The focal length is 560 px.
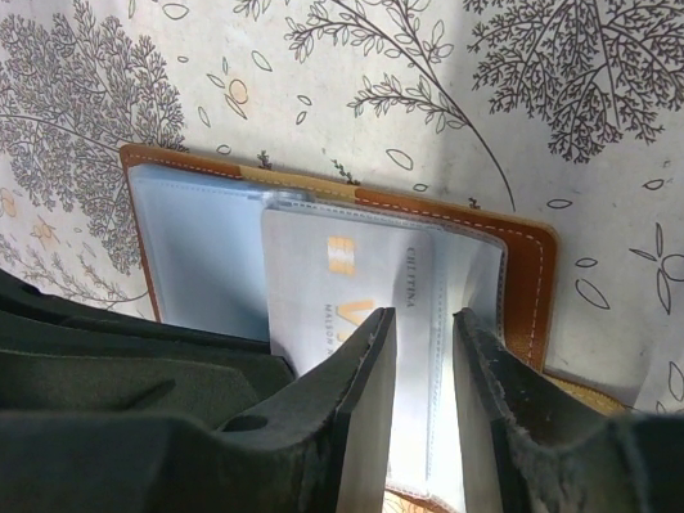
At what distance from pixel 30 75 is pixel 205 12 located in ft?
0.357

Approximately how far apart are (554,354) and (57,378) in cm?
13.6

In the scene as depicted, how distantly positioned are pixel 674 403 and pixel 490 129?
0.261 ft

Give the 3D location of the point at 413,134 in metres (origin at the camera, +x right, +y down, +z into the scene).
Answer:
(0.019, -0.031, 0.141)

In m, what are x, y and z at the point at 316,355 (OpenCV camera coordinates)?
(-0.007, 0.031, 0.178)

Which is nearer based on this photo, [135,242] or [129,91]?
[129,91]

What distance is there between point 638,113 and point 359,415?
8.3 centimetres

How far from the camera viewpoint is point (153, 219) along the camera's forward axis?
0.674ft

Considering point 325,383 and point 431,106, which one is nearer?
point 325,383

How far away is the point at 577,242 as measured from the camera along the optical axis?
0.124 meters

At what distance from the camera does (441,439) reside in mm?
169

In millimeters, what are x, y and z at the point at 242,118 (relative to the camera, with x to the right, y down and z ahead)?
(-30, -42, 177)

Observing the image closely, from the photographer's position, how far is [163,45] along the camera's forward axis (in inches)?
7.34

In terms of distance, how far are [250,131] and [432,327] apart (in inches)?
3.24

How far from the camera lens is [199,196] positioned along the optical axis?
18.7 cm

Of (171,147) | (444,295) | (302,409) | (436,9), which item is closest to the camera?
(302,409)

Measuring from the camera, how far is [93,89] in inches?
8.60

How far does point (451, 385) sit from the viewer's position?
157 mm

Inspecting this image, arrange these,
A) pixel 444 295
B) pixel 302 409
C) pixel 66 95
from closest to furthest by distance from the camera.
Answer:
pixel 302 409, pixel 444 295, pixel 66 95

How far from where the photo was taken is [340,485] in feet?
0.214

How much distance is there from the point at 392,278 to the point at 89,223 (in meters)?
0.161

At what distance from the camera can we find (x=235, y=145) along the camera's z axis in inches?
7.21

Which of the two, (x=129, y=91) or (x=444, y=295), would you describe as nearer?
(x=444, y=295)
